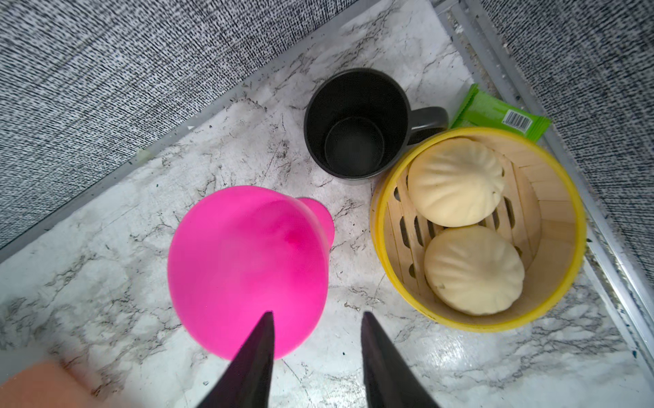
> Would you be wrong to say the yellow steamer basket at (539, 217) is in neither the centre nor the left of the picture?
no
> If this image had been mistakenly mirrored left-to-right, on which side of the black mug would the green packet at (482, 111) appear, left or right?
left
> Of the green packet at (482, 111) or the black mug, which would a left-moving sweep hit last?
the black mug
